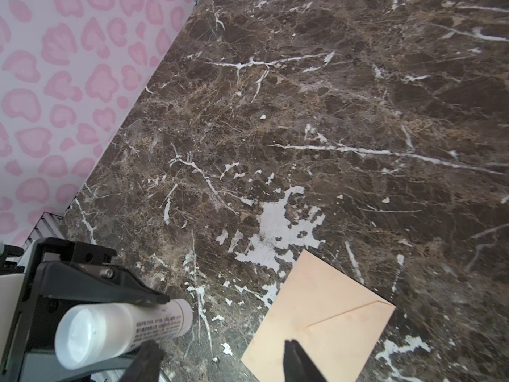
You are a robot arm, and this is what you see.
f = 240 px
Need the farther of the envelope and the white glue stick from the camera. Format: JSON

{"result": "envelope"}

I need the length of the white glue stick. Report lengths in m. Format: JSON

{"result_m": 0.087}

Using depth, how far is the envelope at [326, 312] from the white glue stick at [101, 331]? Report lengths in m. Format: JSON

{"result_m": 0.266}

